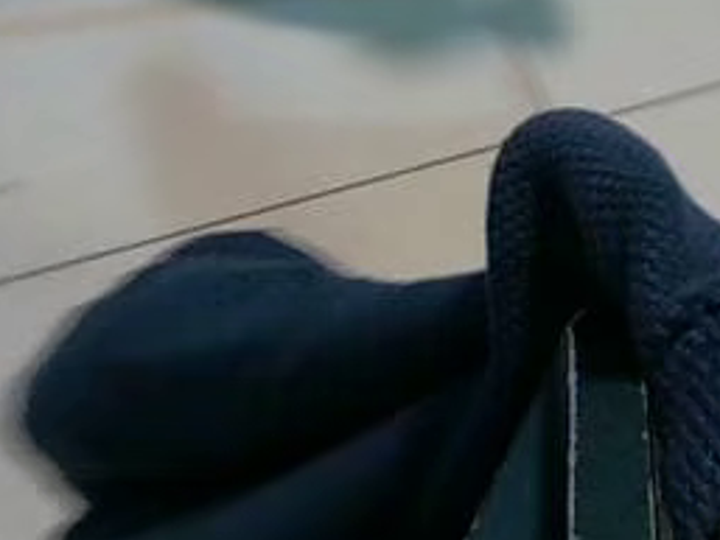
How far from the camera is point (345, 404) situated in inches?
5.37

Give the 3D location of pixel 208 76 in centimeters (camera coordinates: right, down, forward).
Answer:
(-11.4, -15.3, 92.0)

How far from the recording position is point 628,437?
7.5cm

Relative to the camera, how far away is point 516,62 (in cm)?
95.0

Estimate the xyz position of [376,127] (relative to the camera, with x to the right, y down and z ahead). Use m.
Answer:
(0.016, -0.114, 0.912)

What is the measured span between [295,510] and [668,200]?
0.205ft

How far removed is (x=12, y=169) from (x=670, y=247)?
84.6 centimetres

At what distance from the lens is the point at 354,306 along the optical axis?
0.137 metres

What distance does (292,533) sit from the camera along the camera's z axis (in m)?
0.133

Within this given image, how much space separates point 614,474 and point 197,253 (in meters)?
0.113

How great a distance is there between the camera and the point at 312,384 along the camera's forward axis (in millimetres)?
139

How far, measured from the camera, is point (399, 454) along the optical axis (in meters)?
0.127

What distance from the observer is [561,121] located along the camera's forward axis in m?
0.102

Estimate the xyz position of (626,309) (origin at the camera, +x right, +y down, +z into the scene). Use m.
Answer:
(0.020, 0.003, 0.084)

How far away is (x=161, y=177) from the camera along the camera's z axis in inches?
34.89
